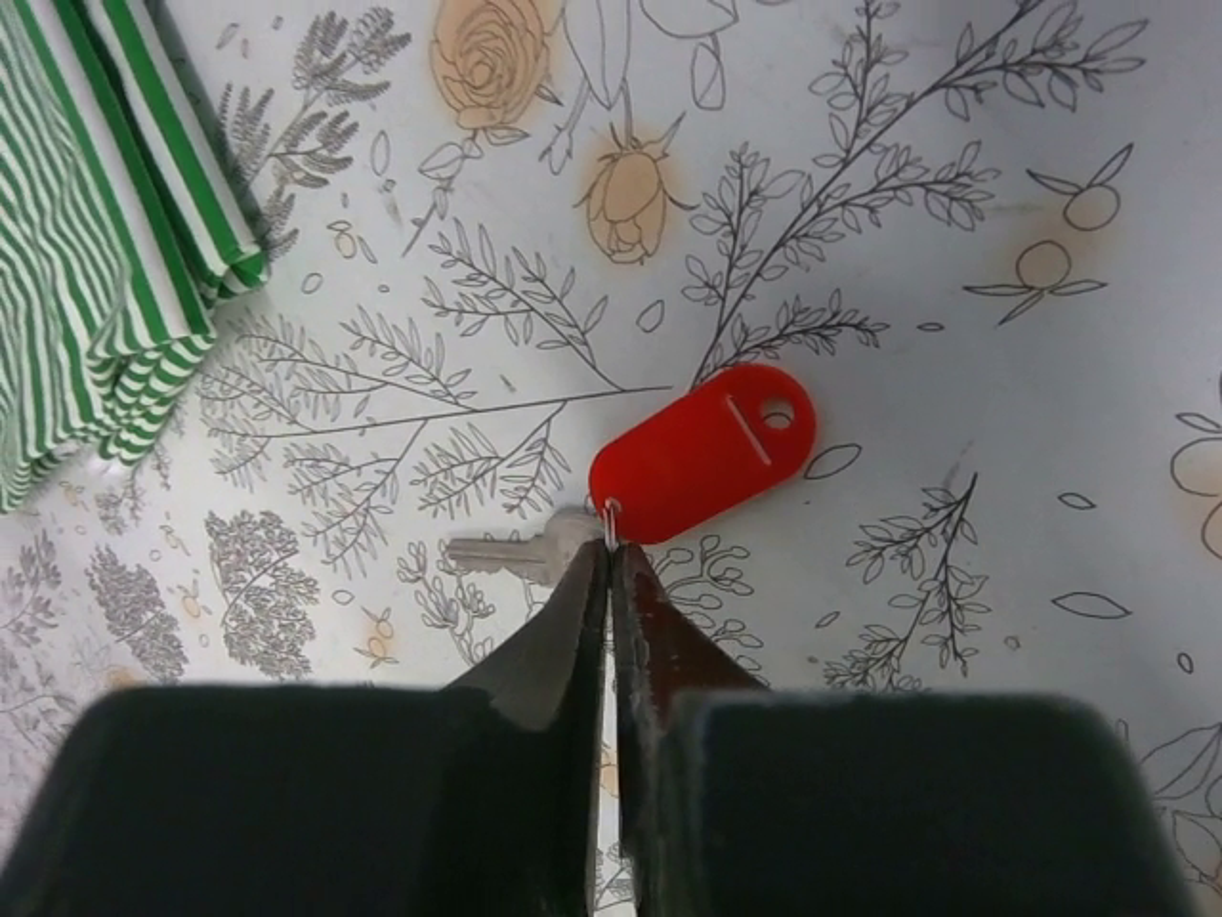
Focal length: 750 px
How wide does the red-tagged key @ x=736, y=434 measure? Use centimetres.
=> 2.1 centimetres
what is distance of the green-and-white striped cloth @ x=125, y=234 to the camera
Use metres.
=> 0.166 metres
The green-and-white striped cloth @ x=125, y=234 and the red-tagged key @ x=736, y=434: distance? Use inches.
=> 5.6 inches
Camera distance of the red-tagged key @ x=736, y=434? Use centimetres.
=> 13.3 centimetres
